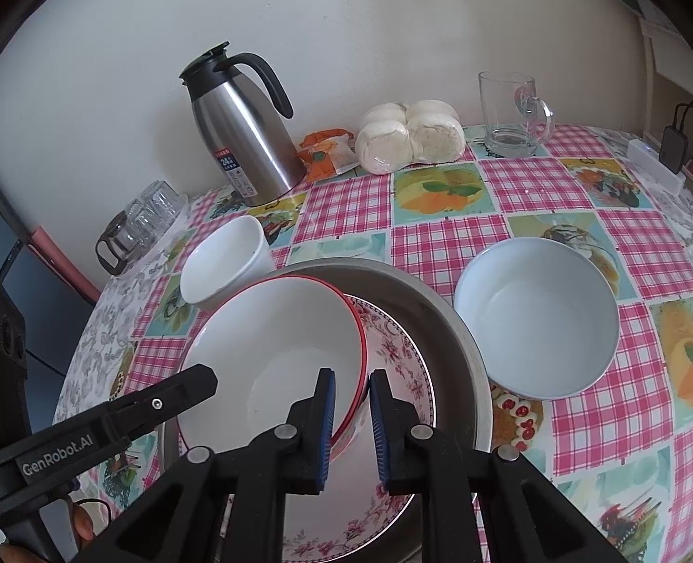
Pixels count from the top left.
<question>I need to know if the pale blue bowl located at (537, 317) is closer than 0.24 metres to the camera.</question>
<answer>yes</answer>
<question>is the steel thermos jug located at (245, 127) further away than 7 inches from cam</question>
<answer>yes</answer>
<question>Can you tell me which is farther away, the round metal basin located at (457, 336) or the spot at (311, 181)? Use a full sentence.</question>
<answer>As for the round metal basin located at (457, 336) and the spot at (311, 181), the farther away is the spot at (311, 181).</answer>
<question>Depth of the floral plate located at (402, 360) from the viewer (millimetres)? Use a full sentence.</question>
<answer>The floral plate located at (402, 360) is at a depth of 160 millimetres.</answer>
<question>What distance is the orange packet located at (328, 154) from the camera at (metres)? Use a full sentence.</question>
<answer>From the lens, the orange packet located at (328, 154) is about 0.396 metres away.</answer>
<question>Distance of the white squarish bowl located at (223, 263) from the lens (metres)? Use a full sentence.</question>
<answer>The white squarish bowl located at (223, 263) is at a depth of 0.334 metres.</answer>
